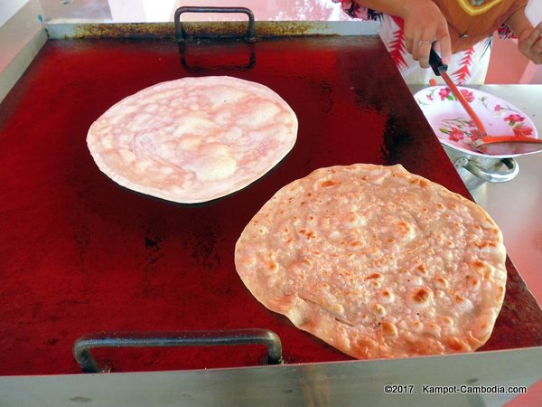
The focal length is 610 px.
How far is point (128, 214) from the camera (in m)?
0.764
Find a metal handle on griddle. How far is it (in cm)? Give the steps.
Location: (172, 341)
Edges: (72, 350), (278, 337)
Apparent span = √((278 - 72)² + (350 - 337)²) = 206 px
Physical span ≈ 20.5 cm
Distance = focal length × physical span / apparent span = 610 × 20.5 / 206 = 60.7 cm
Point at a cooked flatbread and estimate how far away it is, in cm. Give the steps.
Location: (376, 261)
Edges: (243, 234), (503, 288)
Apparent span = √((503 - 243)² + (288 - 234)²) = 266 px
Physical span ≈ 31.0 cm
Distance = focal length × physical span / apparent span = 610 × 31.0 / 266 = 71.1 cm
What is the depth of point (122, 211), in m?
0.767
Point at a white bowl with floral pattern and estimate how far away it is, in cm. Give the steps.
Location: (462, 124)
Edges: (419, 106), (537, 131)
Apparent span = √((537 - 419)² + (131 - 106)²) = 121 px
Physical span ≈ 19.8 cm
Distance = focal length × physical span / apparent span = 610 × 19.8 / 121 = 99.8 cm
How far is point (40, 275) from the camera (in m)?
0.702
